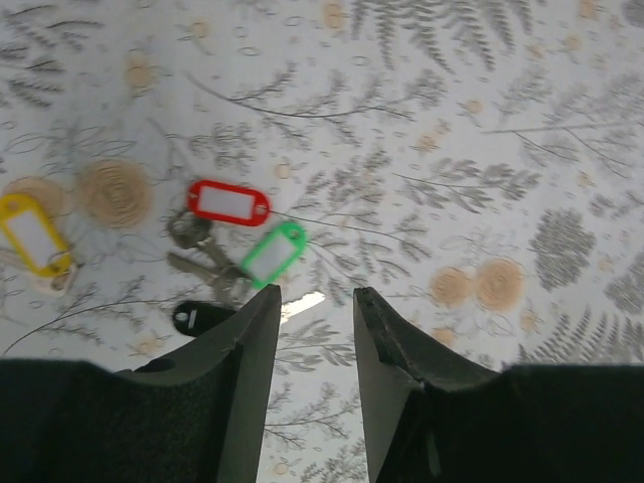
Tell me how far the end effector's fingertips are from the red-tagged key at 213,200. Roughly 10.8 centimetres.
What lateral offset do the fingertips have to make up to be aligned with the green tag at 283,246? That's 2.1 centimetres to the left.
How far does the camera sit from the yellow tag at 25,223? 20.6 centimetres, roughly.
Estimate the distance from the camera to the green tag at 283,246. 24.1 centimetres or so.
If I wanted my jaws lined up with the yellow tag at 25,223, how far would I slide sideways? For the yellow tag at 25,223: 15.5 centimetres to the left.
